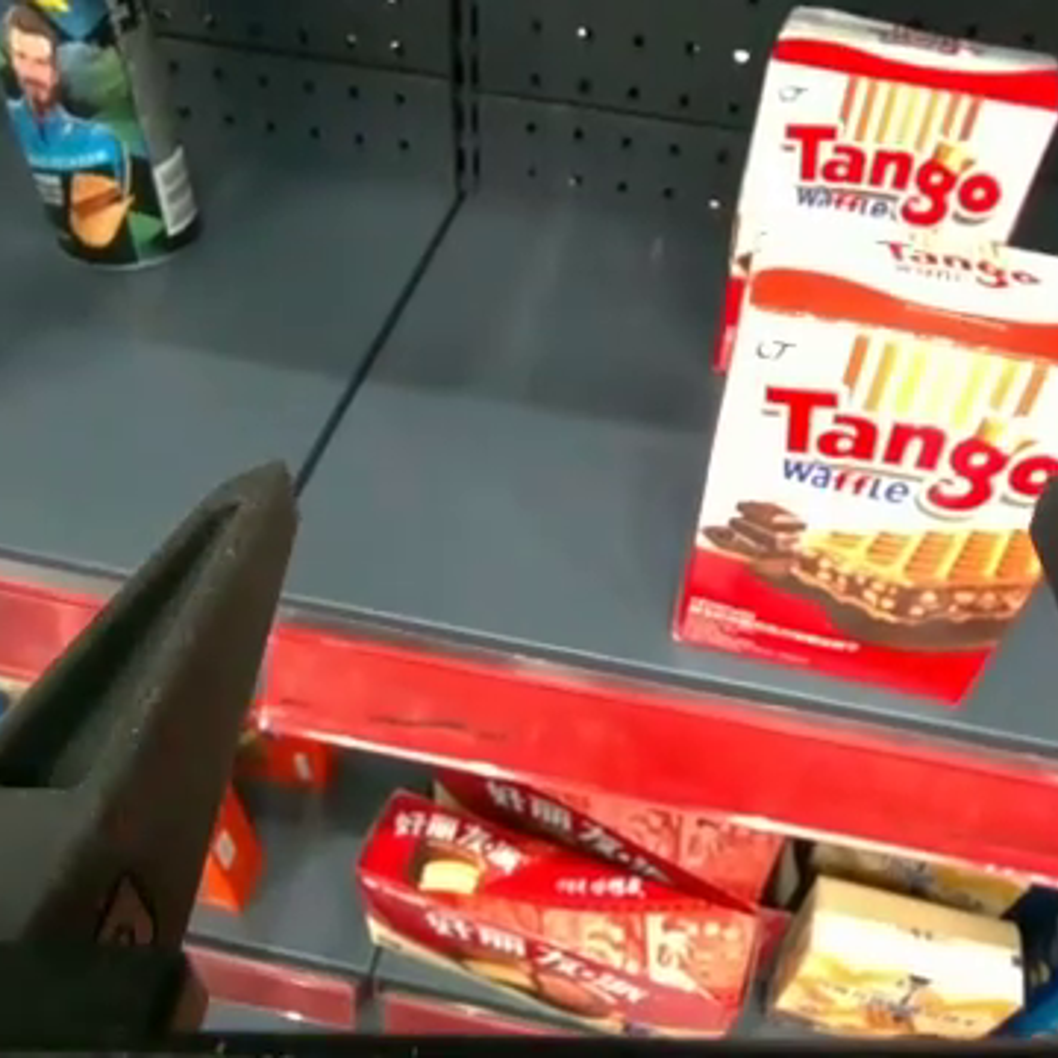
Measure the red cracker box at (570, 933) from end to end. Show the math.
Physical size ~ 24.7 cm
Opposite edges: (362, 860), (744, 995)
Size in the image = sqrt((744 - 362)**2 + (995 - 860)**2) = 405 px
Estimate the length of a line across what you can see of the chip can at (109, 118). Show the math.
Physical size ~ 6.2 cm
Opposite edges: (18, 142), (164, 105)
Size in the image = sqrt((164 - 18)**2 + (142 - 105)**2) = 151 px
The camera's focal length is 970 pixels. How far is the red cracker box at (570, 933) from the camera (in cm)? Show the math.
Distance from the camera = focal length * physical size / size in the image = 970 * 24.7 / 405 = 59.2 cm
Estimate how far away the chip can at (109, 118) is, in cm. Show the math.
Distance from the camera = focal length * physical size / size in the image = 970 * 6.2 / 151 = 39.8 cm
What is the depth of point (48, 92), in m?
0.39
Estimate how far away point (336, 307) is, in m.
0.45
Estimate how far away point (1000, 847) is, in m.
0.33
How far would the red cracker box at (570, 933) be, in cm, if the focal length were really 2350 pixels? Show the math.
Distance from the camera = focal length * physical size / size in the image = 2350 * 24.7 / 405 = 143.3 cm
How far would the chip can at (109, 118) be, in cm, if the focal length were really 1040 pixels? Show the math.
Distance from the camera = focal length * physical size / size in the image = 1040 * 6.2 / 151 = 42.7 cm
